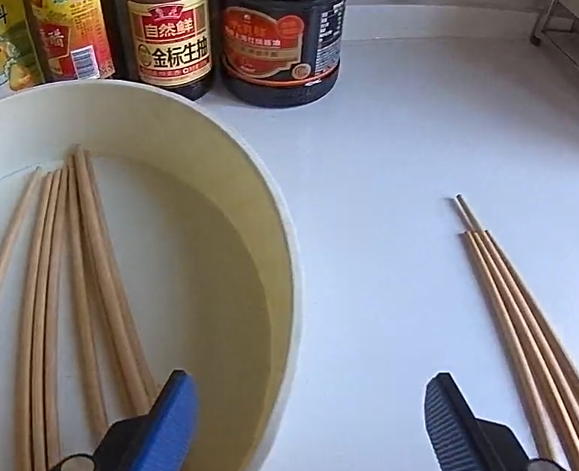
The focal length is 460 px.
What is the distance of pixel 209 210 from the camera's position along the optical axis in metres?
0.267

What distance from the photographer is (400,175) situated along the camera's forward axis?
325 millimetres

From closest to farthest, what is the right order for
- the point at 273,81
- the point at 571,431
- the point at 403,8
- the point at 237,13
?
the point at 571,431
the point at 237,13
the point at 273,81
the point at 403,8

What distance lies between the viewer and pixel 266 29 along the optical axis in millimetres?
301

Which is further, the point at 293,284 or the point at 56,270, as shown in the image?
the point at 56,270

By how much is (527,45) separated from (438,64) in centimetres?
16.0

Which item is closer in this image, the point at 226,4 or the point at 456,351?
the point at 456,351

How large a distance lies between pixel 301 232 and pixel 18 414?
200mm

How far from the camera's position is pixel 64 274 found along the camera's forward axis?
0.238 m

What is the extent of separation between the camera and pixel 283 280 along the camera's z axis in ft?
0.655

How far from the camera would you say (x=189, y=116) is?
240 millimetres

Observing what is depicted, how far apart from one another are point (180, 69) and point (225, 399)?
246 millimetres

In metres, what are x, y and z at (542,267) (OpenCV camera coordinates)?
(0.176, 0.020, 0.284)

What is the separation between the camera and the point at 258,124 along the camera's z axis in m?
0.351

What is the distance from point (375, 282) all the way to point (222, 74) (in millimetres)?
224

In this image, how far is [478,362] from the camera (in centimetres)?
24.4

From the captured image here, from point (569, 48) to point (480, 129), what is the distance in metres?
0.226

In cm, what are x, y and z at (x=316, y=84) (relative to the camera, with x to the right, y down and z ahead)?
(2.1, -12.1, 35.1)

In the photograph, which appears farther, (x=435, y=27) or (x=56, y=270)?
(x=435, y=27)

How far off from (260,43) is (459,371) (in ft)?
0.844

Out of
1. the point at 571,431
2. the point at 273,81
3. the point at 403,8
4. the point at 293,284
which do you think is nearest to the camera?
the point at 293,284

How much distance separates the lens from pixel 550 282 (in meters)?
0.277

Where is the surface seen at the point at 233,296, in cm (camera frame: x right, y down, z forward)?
(-2.9, 3.1, 23.6)
